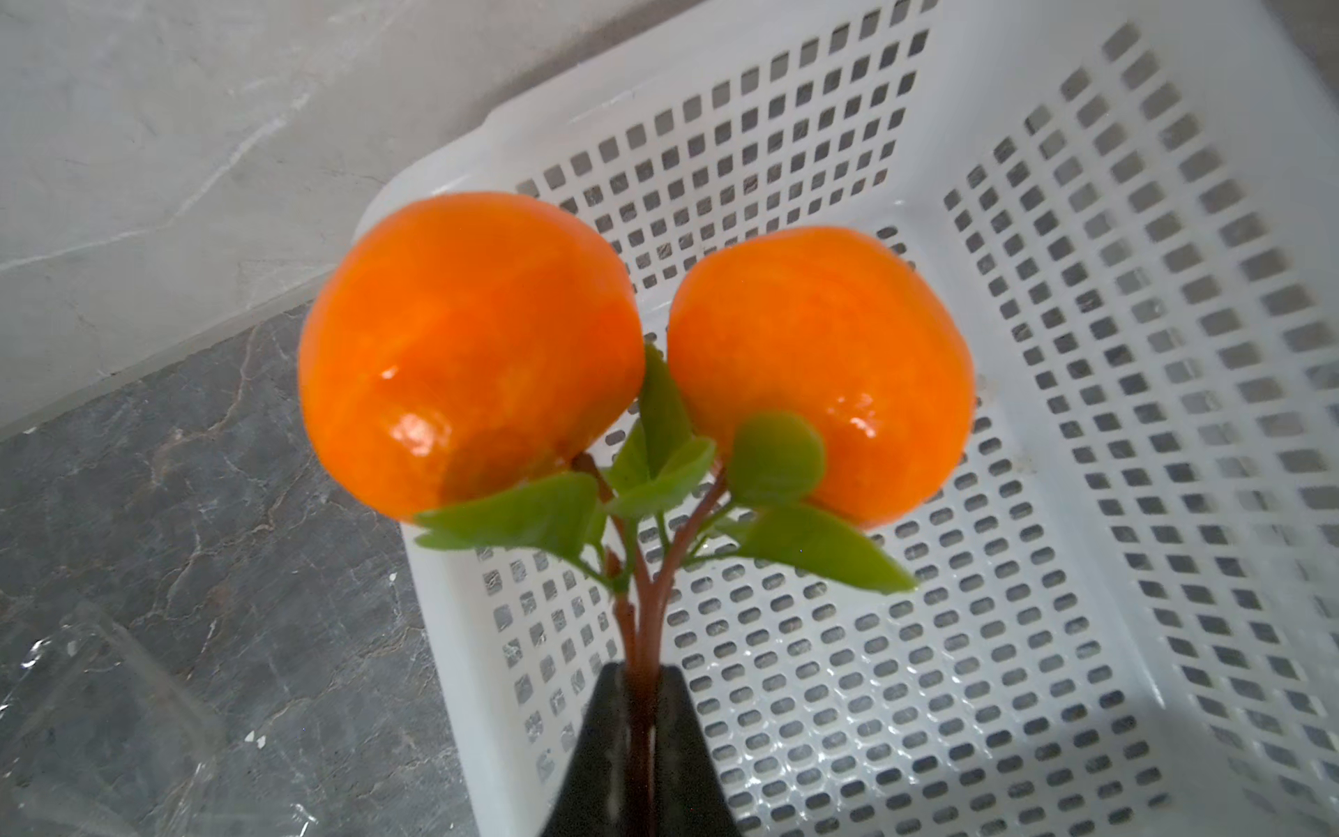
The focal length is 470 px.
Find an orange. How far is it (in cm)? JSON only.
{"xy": [471, 358], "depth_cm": 8.2}
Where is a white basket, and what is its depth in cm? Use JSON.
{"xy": [1090, 155], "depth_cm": 15.8}
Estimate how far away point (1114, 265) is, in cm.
16.6
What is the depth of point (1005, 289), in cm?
20.5
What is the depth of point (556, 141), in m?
0.15
